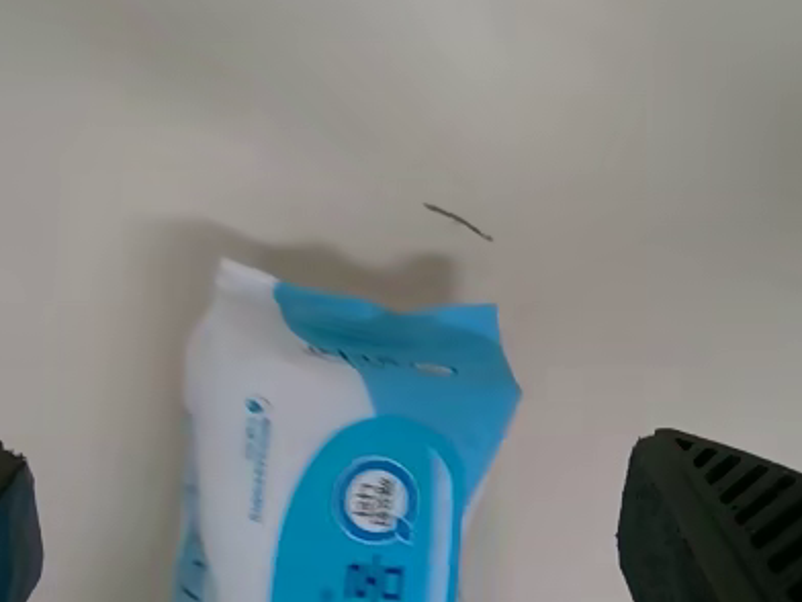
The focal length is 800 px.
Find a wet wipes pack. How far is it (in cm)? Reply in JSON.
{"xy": [350, 420], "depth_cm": 18.7}
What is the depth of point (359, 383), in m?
0.191
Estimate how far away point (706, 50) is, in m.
0.263
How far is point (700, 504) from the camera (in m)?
0.097
